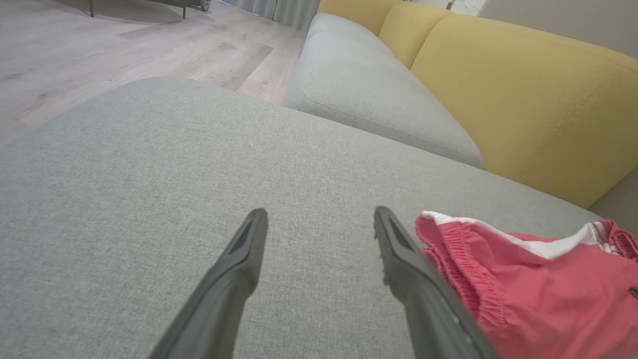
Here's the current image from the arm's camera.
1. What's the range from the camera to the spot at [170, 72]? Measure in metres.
1.30 m.
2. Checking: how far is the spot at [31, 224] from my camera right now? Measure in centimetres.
18 cm.
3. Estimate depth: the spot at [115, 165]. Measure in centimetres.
24 cm.
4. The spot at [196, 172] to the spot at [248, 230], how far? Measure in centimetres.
19 cm.
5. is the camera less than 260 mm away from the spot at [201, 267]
Yep.
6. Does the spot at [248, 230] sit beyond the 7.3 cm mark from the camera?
Yep.
